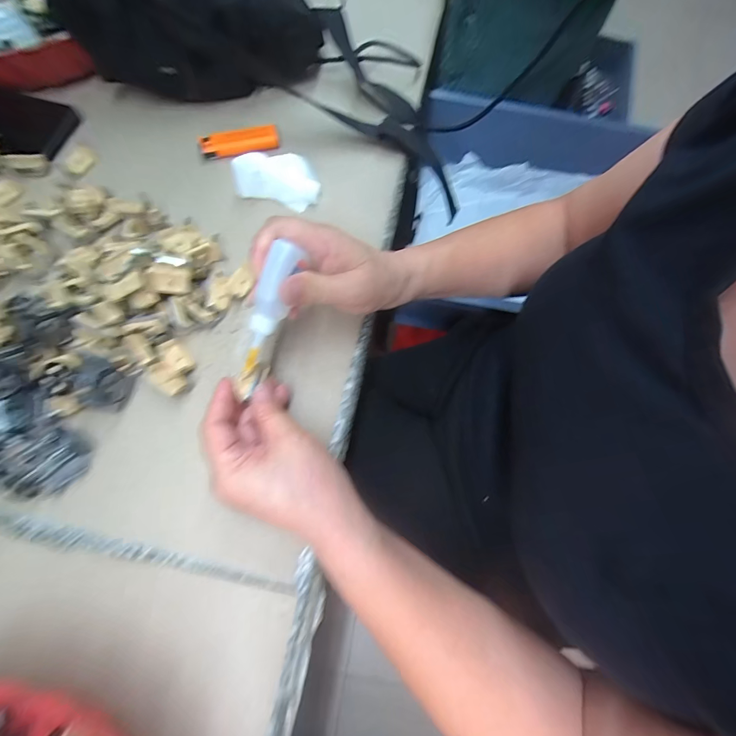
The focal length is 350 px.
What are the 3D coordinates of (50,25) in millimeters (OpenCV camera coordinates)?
(-381, -411, 419)

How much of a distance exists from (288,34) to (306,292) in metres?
0.34

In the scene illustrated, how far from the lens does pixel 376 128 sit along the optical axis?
372mm

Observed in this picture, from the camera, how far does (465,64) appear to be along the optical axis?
0.67 meters

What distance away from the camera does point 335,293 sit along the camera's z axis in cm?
24.1

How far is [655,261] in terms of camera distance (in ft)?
0.57

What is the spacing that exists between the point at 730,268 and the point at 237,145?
41.0 centimetres

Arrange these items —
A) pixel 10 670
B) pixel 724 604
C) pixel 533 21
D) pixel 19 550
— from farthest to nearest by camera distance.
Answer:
1. pixel 533 21
2. pixel 19 550
3. pixel 10 670
4. pixel 724 604

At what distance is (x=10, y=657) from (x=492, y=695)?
0.28 metres

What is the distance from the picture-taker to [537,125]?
2.177 feet

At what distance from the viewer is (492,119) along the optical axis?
2.132ft

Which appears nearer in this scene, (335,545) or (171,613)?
(335,545)

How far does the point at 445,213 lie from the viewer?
0.68 m

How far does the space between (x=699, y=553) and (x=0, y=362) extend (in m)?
0.41

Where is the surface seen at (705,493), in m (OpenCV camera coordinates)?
(0.125, 0.046, 0.129)

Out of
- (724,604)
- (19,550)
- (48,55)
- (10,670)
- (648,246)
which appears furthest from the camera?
(48,55)

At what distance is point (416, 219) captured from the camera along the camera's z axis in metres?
0.47

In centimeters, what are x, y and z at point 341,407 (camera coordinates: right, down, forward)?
(-2.2, 3.2, 28.6)

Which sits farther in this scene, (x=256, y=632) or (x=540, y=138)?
(x=540, y=138)

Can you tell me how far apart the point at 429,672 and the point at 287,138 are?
1.582 feet

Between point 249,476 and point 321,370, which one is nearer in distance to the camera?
point 249,476

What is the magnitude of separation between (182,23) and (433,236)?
1.635 ft

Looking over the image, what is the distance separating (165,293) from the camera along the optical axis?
29.3 cm
